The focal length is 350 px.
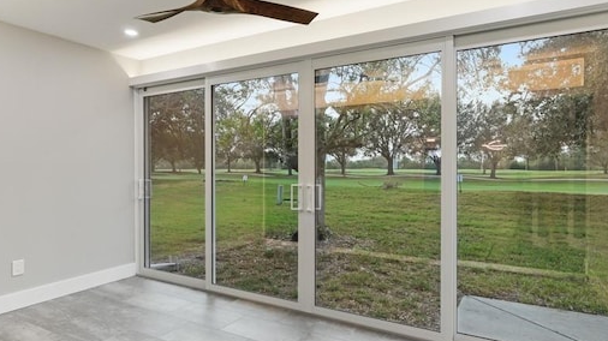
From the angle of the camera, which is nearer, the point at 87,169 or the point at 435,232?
the point at 435,232

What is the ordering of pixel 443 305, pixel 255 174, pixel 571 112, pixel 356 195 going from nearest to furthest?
1. pixel 571 112
2. pixel 443 305
3. pixel 356 195
4. pixel 255 174

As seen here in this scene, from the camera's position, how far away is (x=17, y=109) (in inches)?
133

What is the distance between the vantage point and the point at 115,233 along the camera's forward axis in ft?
13.6

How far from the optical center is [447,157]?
244 centimetres

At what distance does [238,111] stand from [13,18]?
1.98 meters

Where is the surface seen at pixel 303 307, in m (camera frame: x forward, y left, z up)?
(3.12, 0.00, -1.22)

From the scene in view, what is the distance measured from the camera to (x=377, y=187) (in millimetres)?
2822

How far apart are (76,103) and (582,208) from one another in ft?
14.9

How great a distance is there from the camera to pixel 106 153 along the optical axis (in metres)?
4.07

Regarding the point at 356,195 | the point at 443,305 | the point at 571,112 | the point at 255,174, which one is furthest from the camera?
the point at 255,174

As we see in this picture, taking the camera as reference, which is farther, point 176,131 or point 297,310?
point 176,131

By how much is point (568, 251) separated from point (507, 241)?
35 centimetres

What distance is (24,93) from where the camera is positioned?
341 cm

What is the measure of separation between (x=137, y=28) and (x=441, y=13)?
2.71 meters

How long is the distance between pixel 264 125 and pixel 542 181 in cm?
238

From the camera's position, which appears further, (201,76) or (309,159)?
(201,76)

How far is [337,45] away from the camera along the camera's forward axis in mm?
2805

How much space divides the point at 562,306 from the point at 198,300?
3025 mm

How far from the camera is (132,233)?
4.32 m

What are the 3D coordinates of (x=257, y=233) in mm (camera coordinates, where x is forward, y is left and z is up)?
(3545, 451, -631)

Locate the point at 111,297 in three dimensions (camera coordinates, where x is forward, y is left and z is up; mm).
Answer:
(3610, 1888, -1251)

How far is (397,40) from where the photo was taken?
256 centimetres
